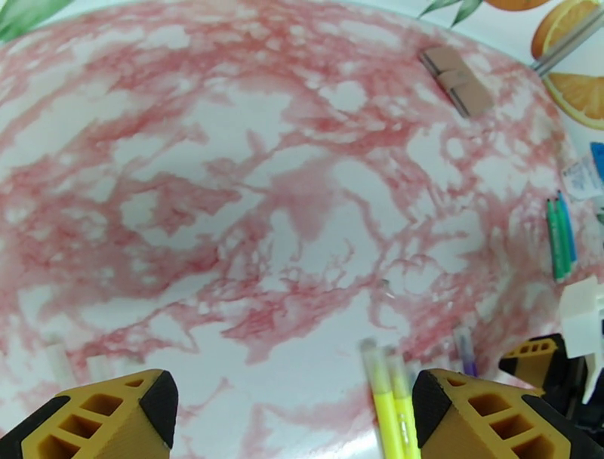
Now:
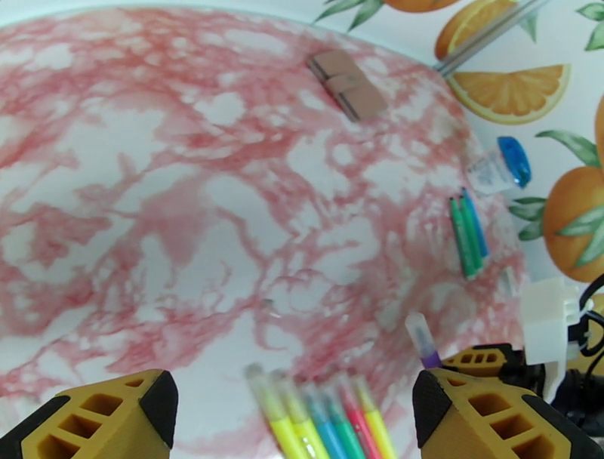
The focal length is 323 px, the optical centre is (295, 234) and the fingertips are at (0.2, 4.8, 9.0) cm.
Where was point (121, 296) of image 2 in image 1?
[247, 265]
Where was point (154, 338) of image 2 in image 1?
[275, 307]
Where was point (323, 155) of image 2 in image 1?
[438, 147]
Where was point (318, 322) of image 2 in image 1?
[426, 306]
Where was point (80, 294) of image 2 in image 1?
[204, 261]
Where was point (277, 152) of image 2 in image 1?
[398, 141]
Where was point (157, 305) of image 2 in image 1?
[282, 276]
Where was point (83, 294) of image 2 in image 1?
[207, 261]
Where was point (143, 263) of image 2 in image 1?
[271, 235]
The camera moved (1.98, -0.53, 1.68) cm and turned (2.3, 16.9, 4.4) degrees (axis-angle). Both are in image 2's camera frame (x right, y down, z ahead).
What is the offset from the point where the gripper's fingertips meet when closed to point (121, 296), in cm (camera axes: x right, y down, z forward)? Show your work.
Same point in image 1: (247, 265)
Lens distortion: too large to triangulate
Depth ≈ 18.3 cm
Right of the camera ≈ -11.3 cm
Down from the camera ≈ 4.0 cm
From the fingertips = (right, down, depth) − fingertips = (-11.3, 4.0, 18.3) − (0.2, 4.8, 9.0) = (-11.5, -0.8, 9.3) cm
Between the fingers? no
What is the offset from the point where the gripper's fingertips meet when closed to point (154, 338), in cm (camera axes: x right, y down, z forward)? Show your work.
Same point in image 1: (275, 307)
Lens distortion: too large to triangulate
Depth ≈ 18.6 cm
Right of the camera ≈ -9.2 cm
Down from the camera ≈ 6.8 cm
From the fingertips = (right, down, depth) − fingertips = (-9.2, 6.8, 18.6) − (0.2, 4.8, 9.0) = (-9.4, 2.0, 9.6) cm
Between the fingers? no
